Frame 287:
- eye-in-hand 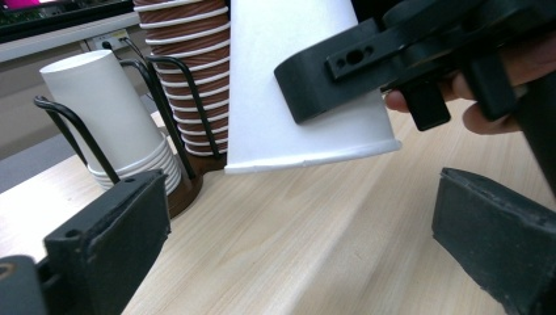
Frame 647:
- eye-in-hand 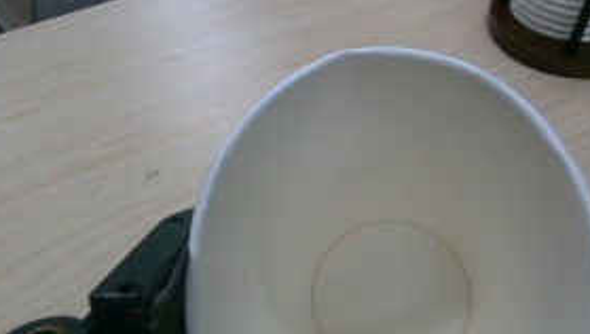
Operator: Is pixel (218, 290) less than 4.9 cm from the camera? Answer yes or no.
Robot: No.
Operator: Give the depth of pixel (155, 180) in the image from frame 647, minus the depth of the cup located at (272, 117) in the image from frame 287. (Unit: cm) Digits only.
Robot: 14.7
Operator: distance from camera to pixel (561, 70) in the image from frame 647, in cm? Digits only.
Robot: 26.0
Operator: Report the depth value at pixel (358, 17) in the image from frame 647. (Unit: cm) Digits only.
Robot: 33.0
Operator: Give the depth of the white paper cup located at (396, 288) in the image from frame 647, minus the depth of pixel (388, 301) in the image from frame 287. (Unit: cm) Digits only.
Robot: -4.9
